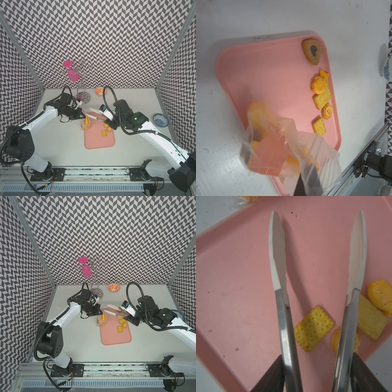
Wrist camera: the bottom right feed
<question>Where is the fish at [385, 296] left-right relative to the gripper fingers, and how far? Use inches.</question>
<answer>4.7 in to the right.</answer>
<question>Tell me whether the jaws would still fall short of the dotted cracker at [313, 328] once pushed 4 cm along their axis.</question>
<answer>Yes.</answer>
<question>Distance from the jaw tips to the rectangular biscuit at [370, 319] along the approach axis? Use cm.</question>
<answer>8.2 cm.</answer>
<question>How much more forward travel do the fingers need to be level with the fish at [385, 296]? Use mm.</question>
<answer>100 mm.</answer>
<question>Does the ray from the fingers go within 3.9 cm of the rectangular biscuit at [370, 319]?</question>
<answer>No.</answer>
